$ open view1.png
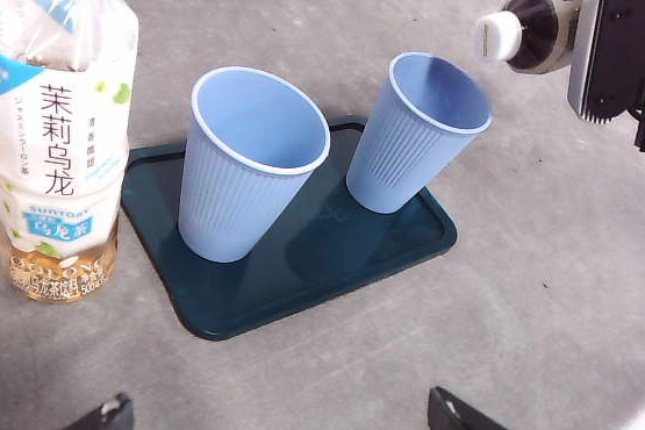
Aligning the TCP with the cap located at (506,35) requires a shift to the right.
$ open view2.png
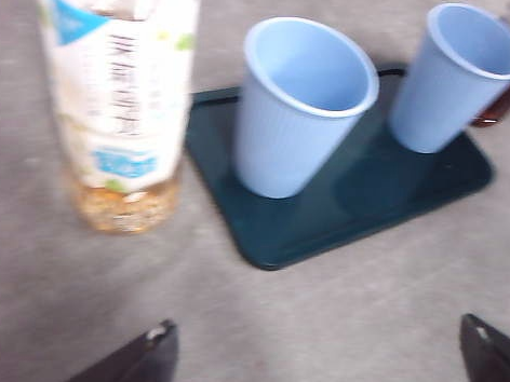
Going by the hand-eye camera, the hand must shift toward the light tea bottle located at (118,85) up.
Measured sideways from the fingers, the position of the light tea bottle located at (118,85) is eighty-eight millimetres left.
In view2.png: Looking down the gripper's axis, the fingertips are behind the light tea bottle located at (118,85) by one hundred fourteen millimetres.
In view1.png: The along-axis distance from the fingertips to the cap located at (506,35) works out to two hundred fifty-nine millimetres.
